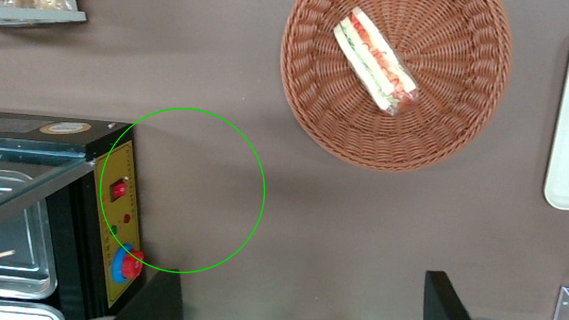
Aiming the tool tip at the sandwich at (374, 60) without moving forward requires 59 millimetres right and 97 millimetres up.
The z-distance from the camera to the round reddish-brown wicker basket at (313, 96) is 575 millimetres.
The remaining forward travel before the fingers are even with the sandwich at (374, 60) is 345 millimetres.
